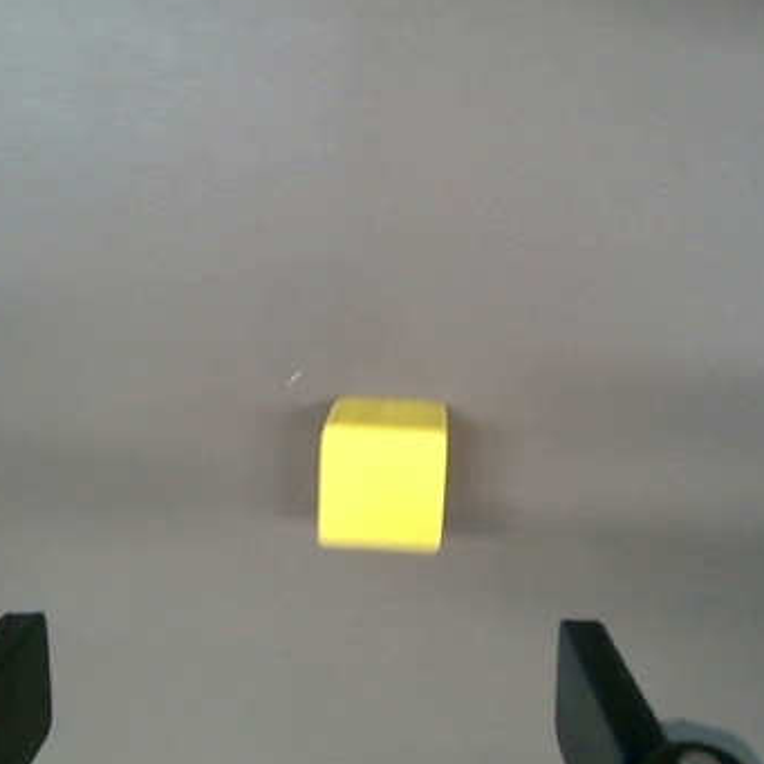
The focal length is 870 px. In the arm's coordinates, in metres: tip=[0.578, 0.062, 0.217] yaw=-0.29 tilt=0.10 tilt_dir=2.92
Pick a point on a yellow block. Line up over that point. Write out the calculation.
Yellow block: at (386, 446)
Going straight down, the gripper lands at: (383, 415)
Offset right in the picture ≈ 0.002 m
Offset up in the picture ≈ -0.010 m
Picture right, in the arm's axes = (cos(yaw), sin(yaw)) = (cos(-0.29), sin(-0.29)) = (0.958, -0.286)
Picture up, in the arm's axes = (-sin(yaw), cos(yaw)) = (0.286, 0.958)
Move = offset right × picture right + offset up × picture up = 0.002 × (0.958, -0.286) + (-0.010) × (0.286, 0.958) = (-0.001, -0.010) m
Goal = tip + move = (0.578, 0.062) + (-0.001, -0.010) = (0.577, 0.052) m
Distance to move = √((-0.001)² + (-0.010)²) = 0.010 m
Already lined up (within 0.02 m)? 0.010 < 0.02, so yes
